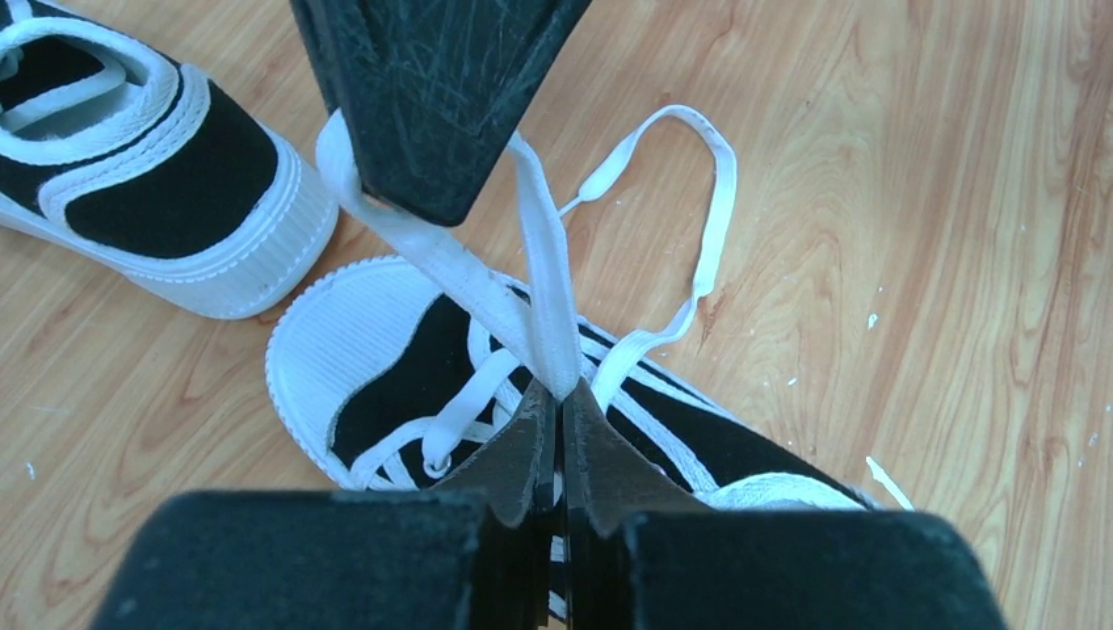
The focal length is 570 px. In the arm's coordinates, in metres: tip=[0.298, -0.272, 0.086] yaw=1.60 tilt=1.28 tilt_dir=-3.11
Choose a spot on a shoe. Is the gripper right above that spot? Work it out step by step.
Shoe: at (148, 180)
Spot straight below the gripper: (561, 386)
Gap right in the picture ~ -0.124 m
Gap up in the picture ~ 0.062 m
Picture right, in the arm's axes = (cos(yaw), sin(yaw)) = (cos(1.60), sin(1.60)) = (-0.029, 1.000)
Picture up, in the arm's axes = (-sin(yaw), cos(yaw)) = (-1.000, -0.029)
Move = gap right * picture right + gap up * picture up = -0.124 * (-0.029, 1.000) + 0.062 * (-1.000, -0.029) = (-0.058, -0.126) m
Goal = tip + move = (0.298, -0.272) + (-0.058, -0.126) = (0.240, -0.398) m
Length of the move = sqrt((-0.058)**2 + (-0.126)**2) = 0.139 m
Lined up (within 0.02 m)? 0.139 >= 0.02, so no
